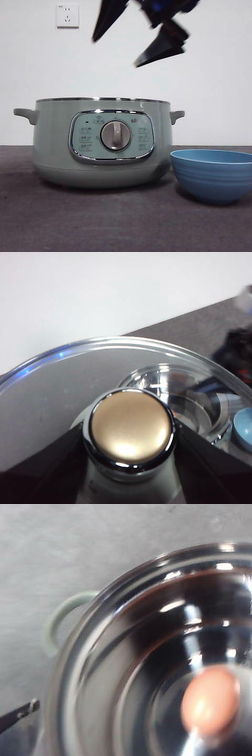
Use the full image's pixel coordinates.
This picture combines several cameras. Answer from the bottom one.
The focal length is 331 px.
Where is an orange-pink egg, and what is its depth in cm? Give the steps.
Position in the image: (211, 699)
Edges: (196, 735), (227, 668)
Apparent size = √((227 - 196)² + (735 - 668)²) = 74 px
Real size ≈ 5.9 cm
Depth = focal length × real size / apparent size = 331 × 5.9 / 74 = 26.4 cm
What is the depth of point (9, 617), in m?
0.460
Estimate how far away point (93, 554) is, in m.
0.489
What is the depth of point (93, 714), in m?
0.244
